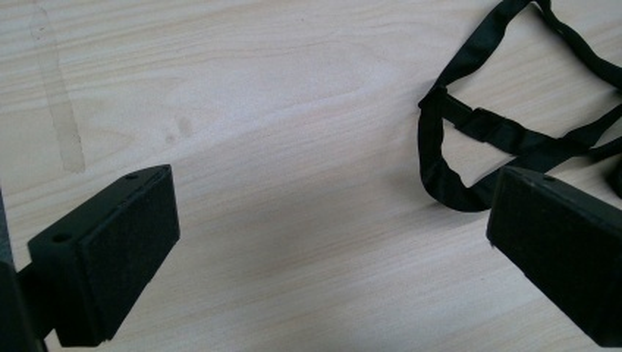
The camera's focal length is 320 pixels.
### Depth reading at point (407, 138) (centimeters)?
The camera is 15.9 centimeters from point (407, 138).

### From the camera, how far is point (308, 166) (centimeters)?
It's about 15.3 centimeters away.

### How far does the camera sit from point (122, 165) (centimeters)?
I'd say 14.7 centimeters.

